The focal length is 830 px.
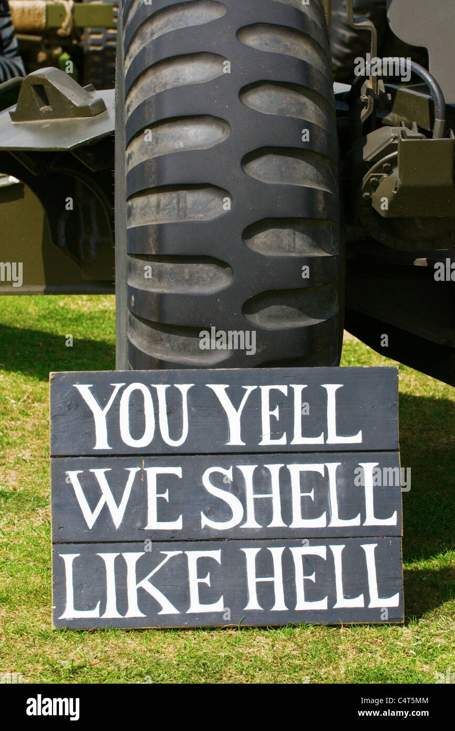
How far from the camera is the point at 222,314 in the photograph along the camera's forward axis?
196 cm

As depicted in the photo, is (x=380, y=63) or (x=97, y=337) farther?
(x=97, y=337)

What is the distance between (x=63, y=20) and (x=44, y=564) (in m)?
10.8

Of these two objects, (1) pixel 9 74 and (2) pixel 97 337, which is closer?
(2) pixel 97 337

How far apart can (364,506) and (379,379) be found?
12.6 inches

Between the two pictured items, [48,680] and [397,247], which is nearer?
[48,680]

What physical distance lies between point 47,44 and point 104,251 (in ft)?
32.2

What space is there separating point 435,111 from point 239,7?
0.56m

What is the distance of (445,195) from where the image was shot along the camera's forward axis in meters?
2.06

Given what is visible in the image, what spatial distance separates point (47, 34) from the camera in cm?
1205

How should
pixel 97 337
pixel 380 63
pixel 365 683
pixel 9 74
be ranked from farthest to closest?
pixel 9 74 → pixel 97 337 → pixel 380 63 → pixel 365 683

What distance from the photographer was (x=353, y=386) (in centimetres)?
207

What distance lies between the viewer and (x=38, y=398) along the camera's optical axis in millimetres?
4762

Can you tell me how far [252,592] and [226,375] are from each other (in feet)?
1.78

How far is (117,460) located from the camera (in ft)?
6.75

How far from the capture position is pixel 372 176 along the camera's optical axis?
217 centimetres

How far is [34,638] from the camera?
6.69ft

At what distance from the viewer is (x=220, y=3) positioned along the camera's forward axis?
1977mm

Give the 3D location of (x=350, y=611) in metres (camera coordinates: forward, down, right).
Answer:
(2.06, 0.62, 0.31)

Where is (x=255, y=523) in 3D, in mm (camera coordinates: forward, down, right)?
(2049, 392, 70)

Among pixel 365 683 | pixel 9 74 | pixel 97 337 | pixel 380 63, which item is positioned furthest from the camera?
pixel 9 74

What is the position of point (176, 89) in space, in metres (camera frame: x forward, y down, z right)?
(1.96, -0.65, -0.12)

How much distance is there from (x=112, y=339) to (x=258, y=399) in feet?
14.6
